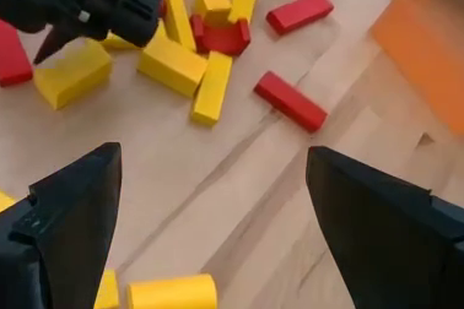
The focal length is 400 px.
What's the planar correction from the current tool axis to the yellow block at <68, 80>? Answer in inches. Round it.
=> Left by 4 inches, then down by 2 inches
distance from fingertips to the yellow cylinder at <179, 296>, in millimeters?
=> 207 millimeters
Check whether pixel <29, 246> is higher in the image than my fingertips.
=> No
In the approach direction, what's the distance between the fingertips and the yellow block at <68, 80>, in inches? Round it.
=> 9 inches
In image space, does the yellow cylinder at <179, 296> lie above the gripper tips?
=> No
